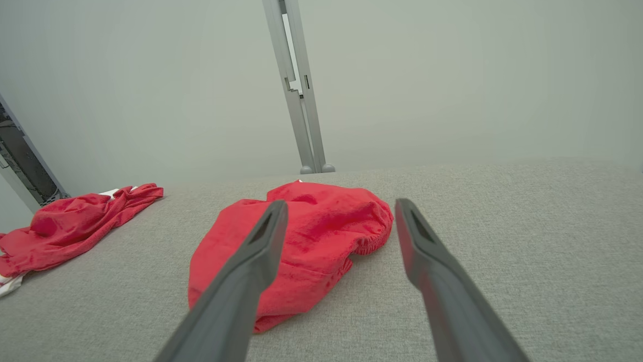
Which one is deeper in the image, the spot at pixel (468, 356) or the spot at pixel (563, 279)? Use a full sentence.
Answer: Between the spot at pixel (563, 279) and the spot at pixel (468, 356), the one lying at greater depth is the spot at pixel (563, 279).
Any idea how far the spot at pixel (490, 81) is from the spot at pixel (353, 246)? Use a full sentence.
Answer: The actual distance between the spot at pixel (490, 81) and the spot at pixel (353, 246) is close to 24.5 inches.
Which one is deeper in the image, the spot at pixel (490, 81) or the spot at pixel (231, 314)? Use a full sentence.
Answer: Measured from the camera, the farther of the spot at pixel (231, 314) and the spot at pixel (490, 81) is the spot at pixel (490, 81).
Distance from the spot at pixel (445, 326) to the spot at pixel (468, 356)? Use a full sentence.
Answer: The actual distance between the spot at pixel (468, 356) and the spot at pixel (445, 326) is close to 0.4 inches.
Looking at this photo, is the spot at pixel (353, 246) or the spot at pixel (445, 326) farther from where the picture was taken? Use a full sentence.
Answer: In terms of distance to the camera, between the spot at pixel (353, 246) and the spot at pixel (445, 326) the larger belongs to the spot at pixel (353, 246).
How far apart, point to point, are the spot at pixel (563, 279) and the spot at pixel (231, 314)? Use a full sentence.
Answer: The straight-line distance between the spot at pixel (563, 279) and the spot at pixel (231, 314) is 11.5 inches.
